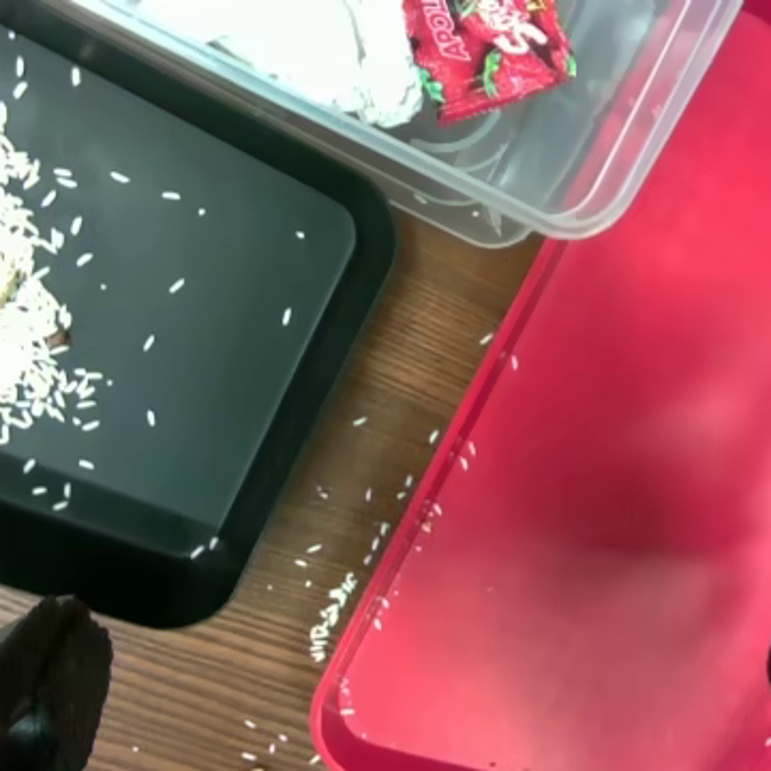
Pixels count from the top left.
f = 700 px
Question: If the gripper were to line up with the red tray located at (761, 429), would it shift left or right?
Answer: right

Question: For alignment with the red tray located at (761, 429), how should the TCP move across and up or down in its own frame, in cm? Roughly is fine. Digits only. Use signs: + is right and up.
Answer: [16, -10]

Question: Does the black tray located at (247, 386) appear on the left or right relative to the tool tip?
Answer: left

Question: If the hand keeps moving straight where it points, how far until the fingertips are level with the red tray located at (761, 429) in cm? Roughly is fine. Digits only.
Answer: 23

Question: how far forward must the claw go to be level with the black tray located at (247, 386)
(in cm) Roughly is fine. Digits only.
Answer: 18

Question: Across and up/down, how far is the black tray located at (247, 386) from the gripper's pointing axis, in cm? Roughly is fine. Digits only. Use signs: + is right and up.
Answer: [-8, -5]

